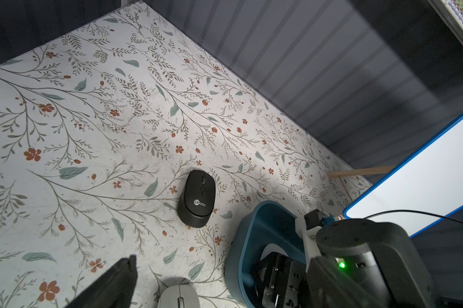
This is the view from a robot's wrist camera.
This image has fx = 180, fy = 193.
How much farther forward along the gripper's axis is the grey-white mouse than the fingertips? In millimeters, please. About 68 mm
How far is the teal storage box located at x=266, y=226 from me, looking through this camera? In millimeters, please. About 379 mm
Exercise: find the lateral displacement from the fingertips to the grey-white mouse. In millimeters, please. 51 mm to the left
which way to nudge the arm for the teal storage box, left or right Right
How much up-down offset separates the grey-white mouse from the TCP's approach line in the tool frame? In millimeters, please. 167 mm down
